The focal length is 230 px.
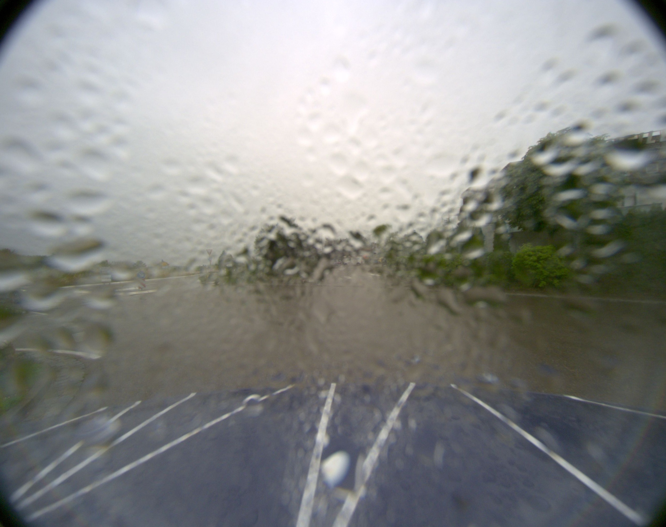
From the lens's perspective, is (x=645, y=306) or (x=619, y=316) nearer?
(x=645, y=306)

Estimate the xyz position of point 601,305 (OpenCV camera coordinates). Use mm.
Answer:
(8150, 1184, 7137)

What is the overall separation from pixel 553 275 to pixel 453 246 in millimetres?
12952

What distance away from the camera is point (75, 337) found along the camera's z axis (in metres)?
7.06

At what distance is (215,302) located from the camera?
11.7 meters

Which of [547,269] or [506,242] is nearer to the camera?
[547,269]

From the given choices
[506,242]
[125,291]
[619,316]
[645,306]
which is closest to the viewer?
[645,306]

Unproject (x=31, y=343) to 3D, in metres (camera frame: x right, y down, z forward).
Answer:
(-8.77, 2.22, 6.76)

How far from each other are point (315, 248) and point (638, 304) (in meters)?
40.4

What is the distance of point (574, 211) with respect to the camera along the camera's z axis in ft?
36.0

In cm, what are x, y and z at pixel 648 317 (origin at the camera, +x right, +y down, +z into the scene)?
(977, 158, 726)

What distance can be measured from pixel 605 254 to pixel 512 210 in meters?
5.68

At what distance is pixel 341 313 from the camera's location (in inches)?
301

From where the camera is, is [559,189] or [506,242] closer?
[559,189]

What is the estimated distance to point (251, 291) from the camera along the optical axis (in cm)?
1556

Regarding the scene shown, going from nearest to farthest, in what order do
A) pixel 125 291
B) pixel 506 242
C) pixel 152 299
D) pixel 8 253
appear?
pixel 152 299 → pixel 506 242 → pixel 125 291 → pixel 8 253

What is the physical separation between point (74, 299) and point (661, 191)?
49.0 m

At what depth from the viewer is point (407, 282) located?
49.1 feet

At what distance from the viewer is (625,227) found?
7.62 m

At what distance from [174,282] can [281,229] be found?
48.9 feet

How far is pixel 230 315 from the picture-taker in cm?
841

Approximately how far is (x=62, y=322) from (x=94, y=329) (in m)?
3.98

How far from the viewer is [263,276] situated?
26.4 metres
